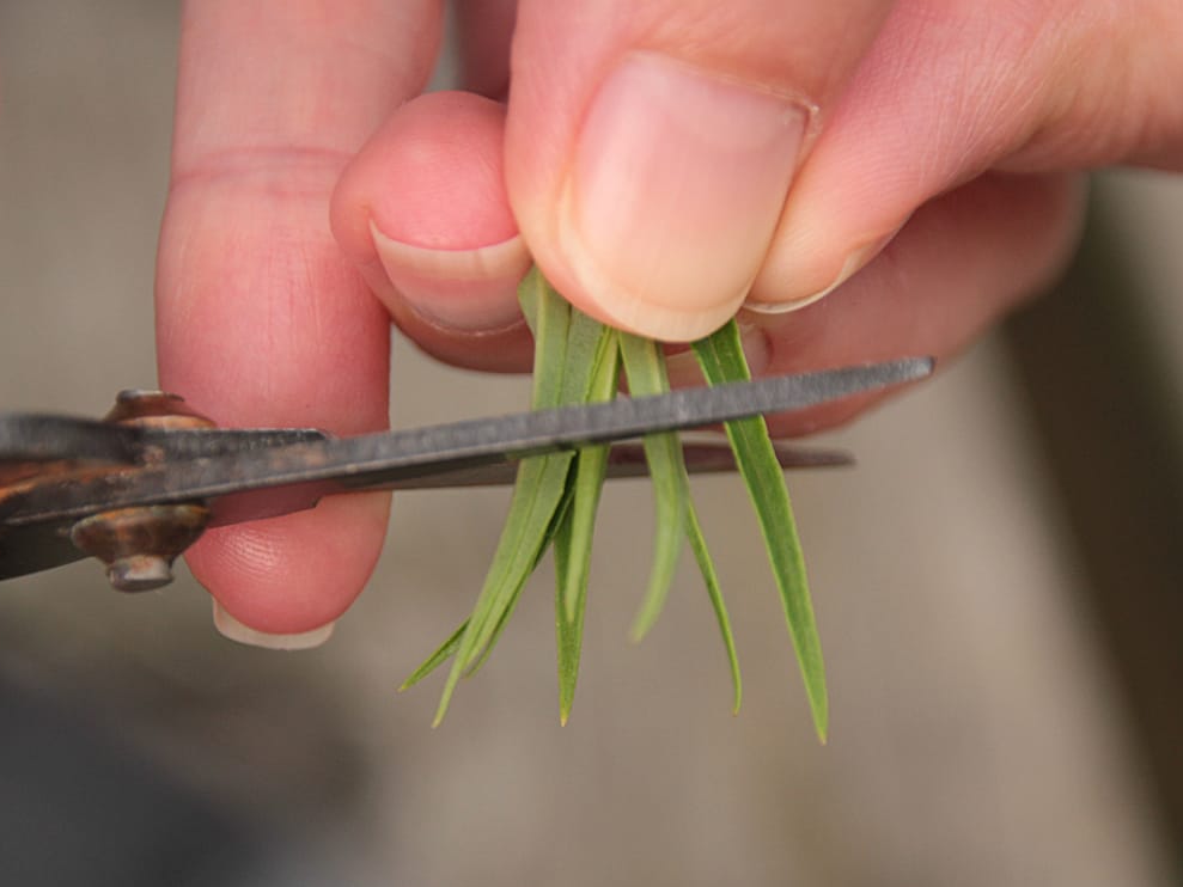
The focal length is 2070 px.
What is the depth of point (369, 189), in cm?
14.7
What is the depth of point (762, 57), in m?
0.13
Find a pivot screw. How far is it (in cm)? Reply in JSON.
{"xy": [140, 542], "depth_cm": 12.8}
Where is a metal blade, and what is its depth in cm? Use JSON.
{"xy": [441, 445], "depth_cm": 11.9}
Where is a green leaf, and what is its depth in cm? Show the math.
Position in the image: (528, 488)
Edge pixels: (433, 725), (562, 299)
Size in the image = √((562 − 433)² + (725 − 299)²) = 445 px
Real size ≈ 2.8 cm
Distance = focal length × real size / size in the image = 2070 × 2.8 / 445 = 13.0 cm
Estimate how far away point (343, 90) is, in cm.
18.3
